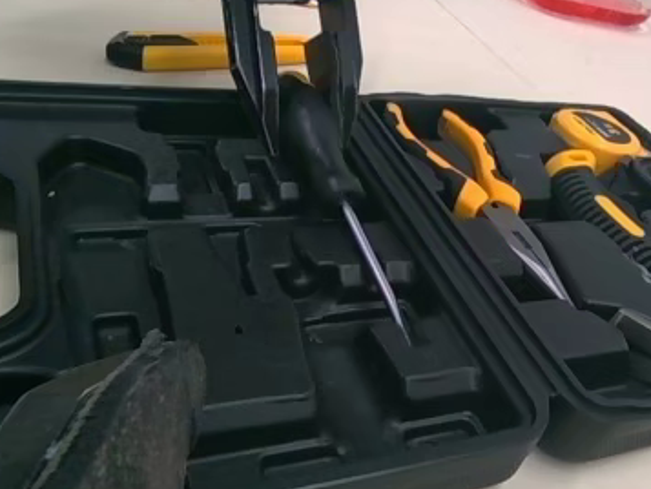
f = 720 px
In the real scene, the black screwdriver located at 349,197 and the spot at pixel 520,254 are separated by 3.0 inches, point to point.
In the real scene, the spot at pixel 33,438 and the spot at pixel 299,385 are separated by 6.3 inches, point to point.
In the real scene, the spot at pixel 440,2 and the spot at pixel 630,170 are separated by 13.4 inches, point to point.
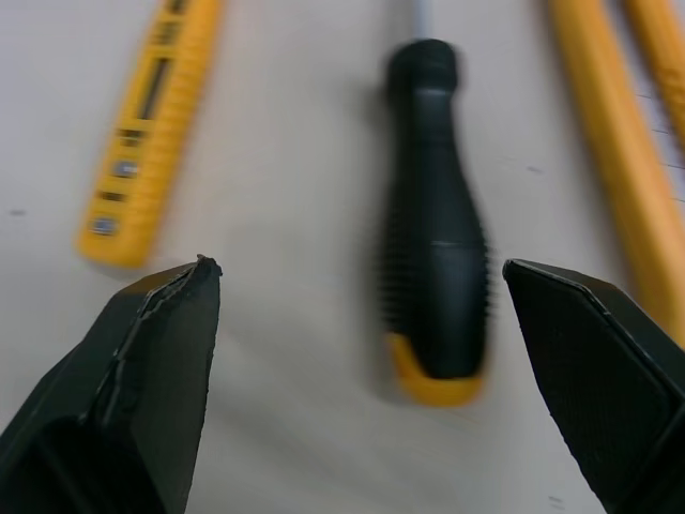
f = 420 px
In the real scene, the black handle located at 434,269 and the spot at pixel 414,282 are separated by 0.2 inches, point to point.
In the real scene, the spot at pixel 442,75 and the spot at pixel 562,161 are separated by 1.6 inches, point to point.
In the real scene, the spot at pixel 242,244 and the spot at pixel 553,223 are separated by 3.3 inches, point to point.
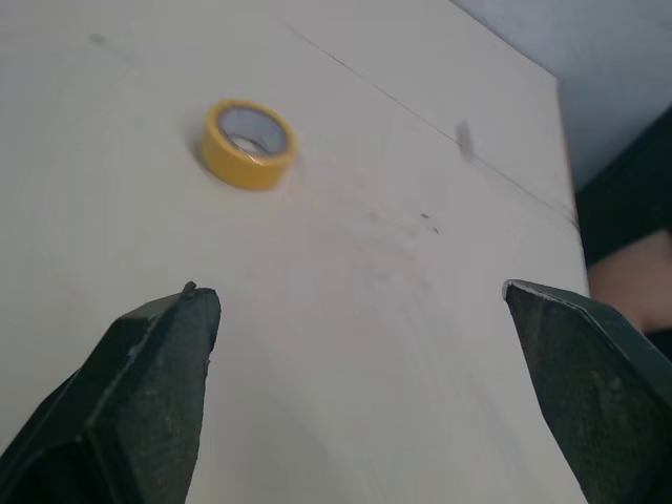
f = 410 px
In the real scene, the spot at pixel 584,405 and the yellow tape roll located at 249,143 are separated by 7.5 inches, point to point.
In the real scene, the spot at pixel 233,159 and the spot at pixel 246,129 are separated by 1.2 inches, point to point.
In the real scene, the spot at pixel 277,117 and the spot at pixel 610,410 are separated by 7.9 inches, point to point.
